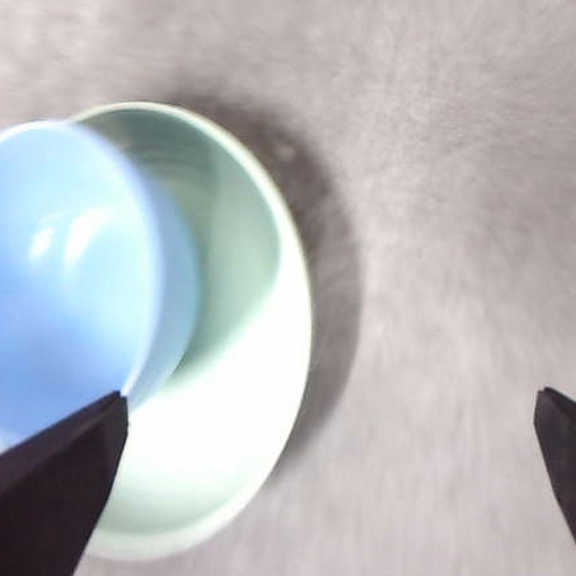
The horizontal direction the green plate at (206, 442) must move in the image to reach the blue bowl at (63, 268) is left.
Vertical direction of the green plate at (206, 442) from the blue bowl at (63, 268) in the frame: down
